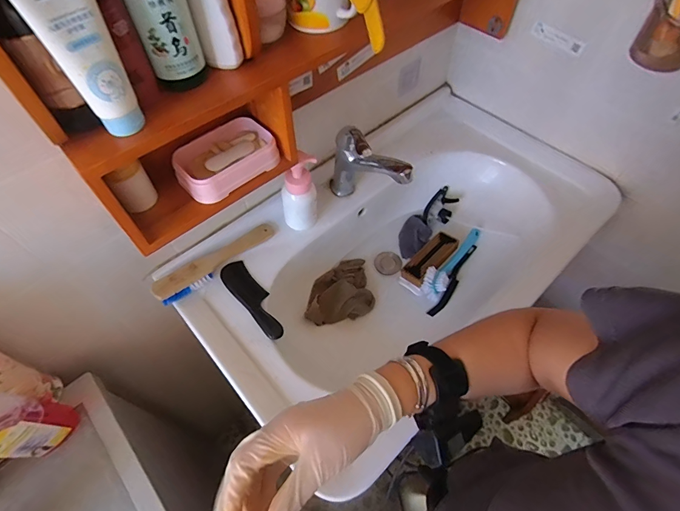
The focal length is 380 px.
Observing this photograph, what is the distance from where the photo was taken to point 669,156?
70.5 cm

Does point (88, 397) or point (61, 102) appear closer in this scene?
point (61, 102)

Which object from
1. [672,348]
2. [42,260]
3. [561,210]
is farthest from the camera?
[561,210]

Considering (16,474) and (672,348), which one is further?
(16,474)

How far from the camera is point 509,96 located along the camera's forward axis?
85.1cm

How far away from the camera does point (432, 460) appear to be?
336mm

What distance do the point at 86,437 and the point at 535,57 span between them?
3.467 feet

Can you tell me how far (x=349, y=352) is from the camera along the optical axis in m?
0.680

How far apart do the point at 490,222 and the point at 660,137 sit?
0.322 meters

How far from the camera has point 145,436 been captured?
0.637 meters

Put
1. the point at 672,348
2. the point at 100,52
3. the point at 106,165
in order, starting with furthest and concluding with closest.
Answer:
the point at 106,165
the point at 100,52
the point at 672,348

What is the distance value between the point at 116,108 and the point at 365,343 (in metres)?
0.526

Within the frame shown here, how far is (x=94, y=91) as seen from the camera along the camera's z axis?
1.108ft

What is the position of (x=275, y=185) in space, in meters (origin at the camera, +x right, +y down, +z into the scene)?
(-0.120, -0.130, 0.697)

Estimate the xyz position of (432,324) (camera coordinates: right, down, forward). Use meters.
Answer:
(0.179, 0.134, 0.725)

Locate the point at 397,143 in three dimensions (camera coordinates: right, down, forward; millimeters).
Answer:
(144, -278, 939)

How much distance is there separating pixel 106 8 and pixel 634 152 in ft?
2.870

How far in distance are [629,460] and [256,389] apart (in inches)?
18.37

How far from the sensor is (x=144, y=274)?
64.1cm

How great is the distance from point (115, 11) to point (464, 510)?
58.9 centimetres

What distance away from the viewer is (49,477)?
0.558 meters

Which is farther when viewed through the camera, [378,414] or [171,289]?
[171,289]

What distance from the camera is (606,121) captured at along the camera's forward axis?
0.738 meters
